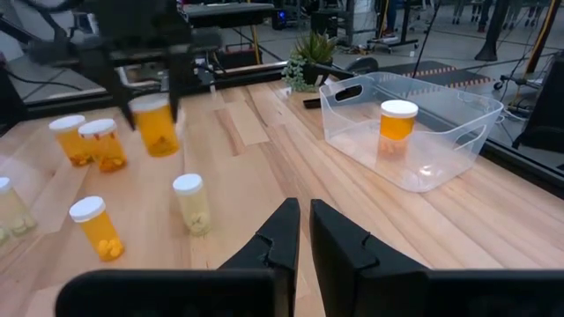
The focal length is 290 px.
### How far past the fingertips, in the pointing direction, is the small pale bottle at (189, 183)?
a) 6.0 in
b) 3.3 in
a

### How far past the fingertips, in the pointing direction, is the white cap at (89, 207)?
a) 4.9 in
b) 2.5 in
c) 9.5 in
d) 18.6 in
a

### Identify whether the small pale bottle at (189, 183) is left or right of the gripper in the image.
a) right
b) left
b

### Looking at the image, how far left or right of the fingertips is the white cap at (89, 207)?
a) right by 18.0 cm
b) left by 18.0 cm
b

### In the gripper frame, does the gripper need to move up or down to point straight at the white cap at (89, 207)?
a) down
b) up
a

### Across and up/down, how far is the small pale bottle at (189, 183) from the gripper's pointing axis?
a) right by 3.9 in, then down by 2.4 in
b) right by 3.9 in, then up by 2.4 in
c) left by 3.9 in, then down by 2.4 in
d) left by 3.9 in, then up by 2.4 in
c

